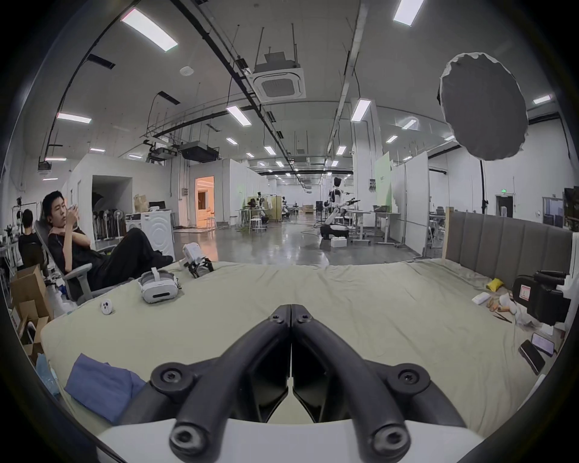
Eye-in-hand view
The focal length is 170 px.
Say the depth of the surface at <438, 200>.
6.15 meters

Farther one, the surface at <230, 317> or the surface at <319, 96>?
The surface at <319, 96>

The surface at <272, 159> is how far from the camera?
7.35 meters

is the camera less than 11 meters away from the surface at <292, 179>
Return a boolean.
True

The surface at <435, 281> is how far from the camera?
0.63 meters

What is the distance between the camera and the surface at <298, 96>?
2.89 meters

